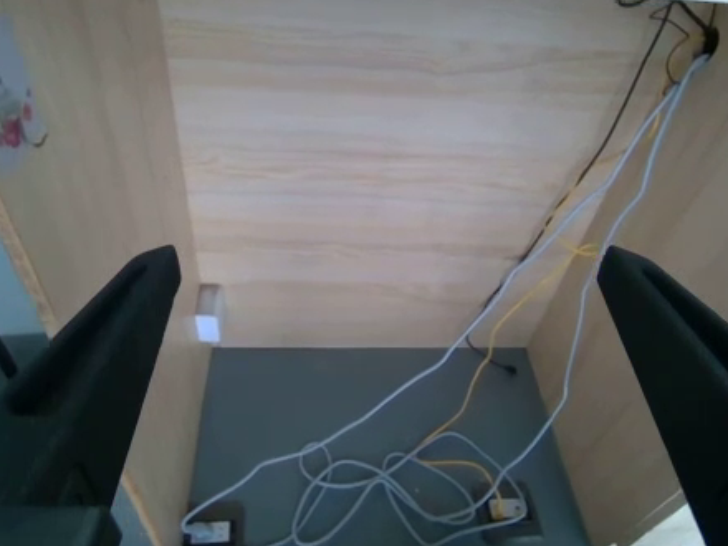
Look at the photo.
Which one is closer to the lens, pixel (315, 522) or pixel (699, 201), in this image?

Pixel (699, 201).

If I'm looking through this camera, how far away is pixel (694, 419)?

9.9 cm.

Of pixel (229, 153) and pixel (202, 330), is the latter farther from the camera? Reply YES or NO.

YES.

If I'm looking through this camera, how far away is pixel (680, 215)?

84.1 cm.

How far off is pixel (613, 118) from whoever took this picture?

89.8 cm.

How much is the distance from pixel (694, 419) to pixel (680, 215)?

85.4 cm.

